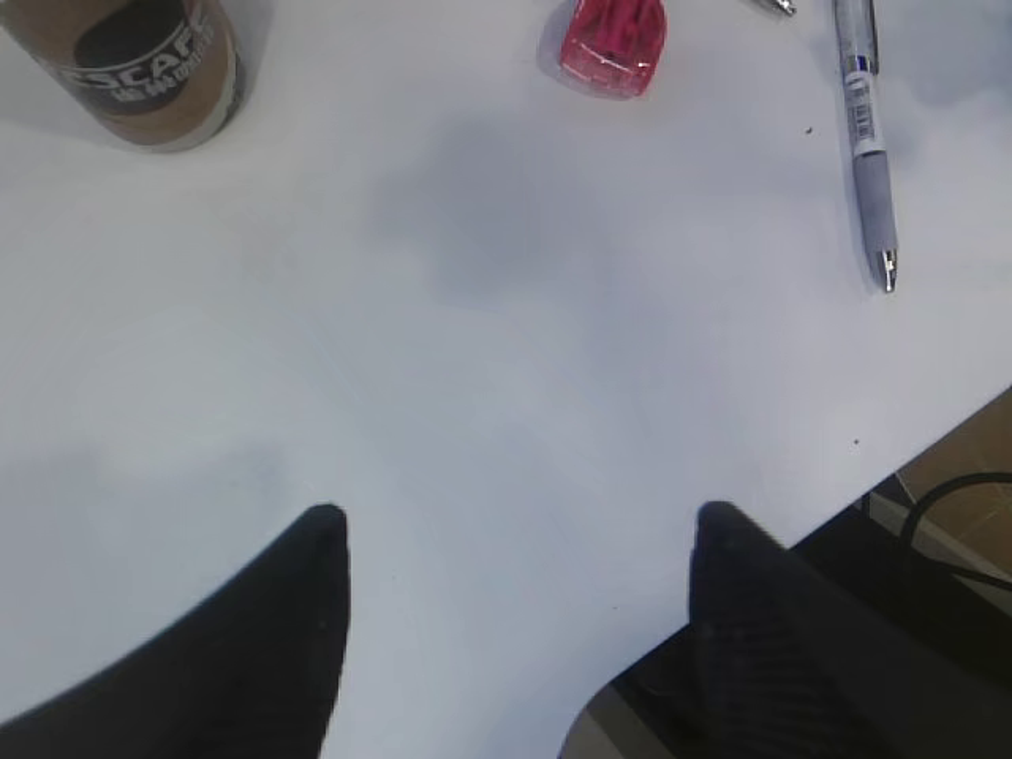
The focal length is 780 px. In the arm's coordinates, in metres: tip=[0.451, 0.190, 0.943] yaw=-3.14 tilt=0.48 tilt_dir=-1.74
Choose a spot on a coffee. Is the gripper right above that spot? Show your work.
Coffee: pixel (152, 67)
Going straight down, the gripper lands at: (472, 487)
Error right in the image ~ -0.100 m
Error up in the image ~ 0.127 m
Image right, in the arm's axes = (cos(yaw), sin(yaw)) = (cos(-3.14), sin(-3.14)) = (-1.000, -0.002)
Image up, in the arm's axes = (-sin(yaw), cos(yaw)) = (0.002, -1.000)
Move = error right * image right + error up * image up = -0.100 * (-1.000, -0.002) + 0.127 * (0.002, -1.000) = (0.100, -0.127) m
New position = tip + move = (0.451, 0.190) + (0.100, -0.127) = (0.551, 0.063) m
Length of the move = sqrt(0.100**2 + (-0.127)**2) = 0.162 m
Lined up (within 0.02 m)? 0.162 >= 0.02, so no
